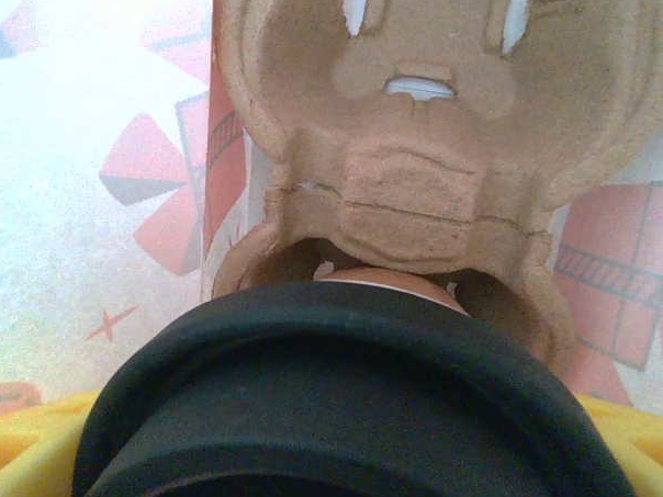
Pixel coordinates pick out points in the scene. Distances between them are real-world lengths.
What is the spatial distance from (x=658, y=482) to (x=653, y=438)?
0.050ft

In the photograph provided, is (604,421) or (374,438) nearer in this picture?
(374,438)

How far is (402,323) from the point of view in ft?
0.200

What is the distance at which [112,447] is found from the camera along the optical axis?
7.5cm

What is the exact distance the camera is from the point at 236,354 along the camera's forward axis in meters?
0.065

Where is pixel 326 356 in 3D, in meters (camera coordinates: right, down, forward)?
(-0.001, 0.015, 0.061)

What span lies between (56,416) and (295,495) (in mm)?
50

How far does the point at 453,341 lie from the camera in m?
0.060

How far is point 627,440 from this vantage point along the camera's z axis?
6.8 cm

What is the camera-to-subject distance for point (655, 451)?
0.070 m

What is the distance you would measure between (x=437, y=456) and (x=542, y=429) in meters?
0.019

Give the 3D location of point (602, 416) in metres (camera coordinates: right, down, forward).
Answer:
(0.048, 0.030, 0.075)

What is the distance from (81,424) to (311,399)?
45mm

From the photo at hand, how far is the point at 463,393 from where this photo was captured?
0.061 m

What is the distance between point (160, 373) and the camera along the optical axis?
6.6 centimetres

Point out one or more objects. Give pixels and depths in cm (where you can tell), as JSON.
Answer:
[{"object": "pulp carrier", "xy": [416, 194]}, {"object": "lidded takeout coffee", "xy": [350, 392], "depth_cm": 5.6}]
